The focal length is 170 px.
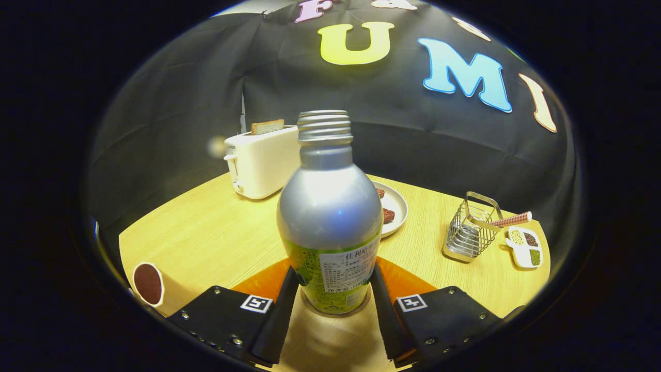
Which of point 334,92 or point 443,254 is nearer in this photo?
point 443,254

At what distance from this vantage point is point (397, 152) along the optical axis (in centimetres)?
51.2

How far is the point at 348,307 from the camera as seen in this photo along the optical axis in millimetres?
118

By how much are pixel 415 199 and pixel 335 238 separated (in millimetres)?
354

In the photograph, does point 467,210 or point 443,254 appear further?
point 443,254

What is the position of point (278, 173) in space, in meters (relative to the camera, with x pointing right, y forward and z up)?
(-0.140, 0.409, 0.055)

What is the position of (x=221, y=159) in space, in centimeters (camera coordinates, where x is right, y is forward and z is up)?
(-62.7, 77.7, 21.0)

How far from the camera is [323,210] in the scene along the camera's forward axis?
73 millimetres

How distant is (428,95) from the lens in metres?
0.37

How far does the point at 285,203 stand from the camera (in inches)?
3.15

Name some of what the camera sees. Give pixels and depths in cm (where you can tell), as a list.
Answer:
- cup (148, 284)
- toaster (261, 163): 34.5 cm
- plate (395, 206): 32.4 cm
- small divided dish (525, 247)
- orange coaster (258, 283): 9.1 cm
- wire rack (472, 228)

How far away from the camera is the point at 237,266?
211mm

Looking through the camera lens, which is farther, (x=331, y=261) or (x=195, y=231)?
(x=195, y=231)

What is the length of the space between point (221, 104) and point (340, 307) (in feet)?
3.40

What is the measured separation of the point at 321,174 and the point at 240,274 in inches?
9.20

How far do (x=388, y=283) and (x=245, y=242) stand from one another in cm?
25.9

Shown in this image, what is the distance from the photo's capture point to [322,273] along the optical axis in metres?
0.09

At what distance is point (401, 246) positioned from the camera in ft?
0.80
